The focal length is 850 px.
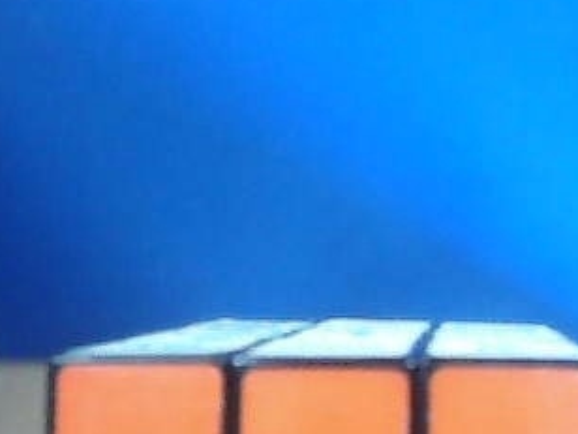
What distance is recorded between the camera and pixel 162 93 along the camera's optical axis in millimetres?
592

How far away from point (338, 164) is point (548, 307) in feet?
0.596

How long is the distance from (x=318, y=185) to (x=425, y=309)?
12.4 centimetres

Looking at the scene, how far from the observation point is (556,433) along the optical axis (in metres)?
0.080

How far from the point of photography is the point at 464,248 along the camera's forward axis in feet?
1.917

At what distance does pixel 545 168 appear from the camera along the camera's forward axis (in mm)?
535

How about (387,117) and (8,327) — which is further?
(8,327)

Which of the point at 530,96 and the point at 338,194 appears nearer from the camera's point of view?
the point at 530,96

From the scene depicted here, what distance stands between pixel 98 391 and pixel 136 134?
538 mm

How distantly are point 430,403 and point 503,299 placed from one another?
1.752 feet

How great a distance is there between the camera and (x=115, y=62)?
59.0 cm

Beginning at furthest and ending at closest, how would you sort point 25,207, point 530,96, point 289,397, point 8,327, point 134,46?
point 8,327, point 25,207, point 134,46, point 530,96, point 289,397

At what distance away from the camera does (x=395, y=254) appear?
1.981ft

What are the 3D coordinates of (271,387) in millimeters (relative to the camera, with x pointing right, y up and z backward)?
(-2, -17, -86)

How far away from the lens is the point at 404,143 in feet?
1.827

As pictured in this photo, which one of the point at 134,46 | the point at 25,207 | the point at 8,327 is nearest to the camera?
the point at 134,46

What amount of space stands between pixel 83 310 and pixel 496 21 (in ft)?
1.341

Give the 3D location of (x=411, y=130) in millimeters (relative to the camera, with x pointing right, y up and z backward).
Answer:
(80, 57, -550)

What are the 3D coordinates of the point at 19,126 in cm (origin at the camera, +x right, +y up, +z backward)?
(-18.7, 6.4, -64.2)

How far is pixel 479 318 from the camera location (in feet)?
2.006

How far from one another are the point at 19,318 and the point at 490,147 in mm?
422

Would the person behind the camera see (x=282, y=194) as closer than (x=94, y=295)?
Yes

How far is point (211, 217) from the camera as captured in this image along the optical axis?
63.4 cm
